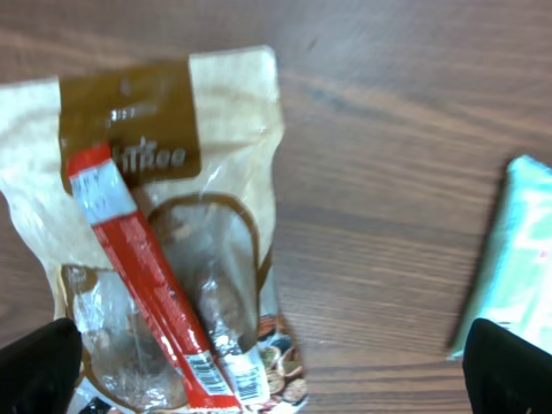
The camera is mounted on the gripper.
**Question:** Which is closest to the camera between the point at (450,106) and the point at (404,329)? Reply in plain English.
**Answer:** Of the point at (450,106) and the point at (404,329), the camera is closer to the point at (450,106).

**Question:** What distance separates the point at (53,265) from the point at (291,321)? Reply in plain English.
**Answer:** Measured in 3D, the distance from the point at (53,265) to the point at (291,321) is 14.7 cm.

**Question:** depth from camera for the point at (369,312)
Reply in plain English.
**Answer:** The depth of the point at (369,312) is 24.3 cm.

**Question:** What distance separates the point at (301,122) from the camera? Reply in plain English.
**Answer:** The estimated depth of the point at (301,122) from the camera is 20.8 cm.

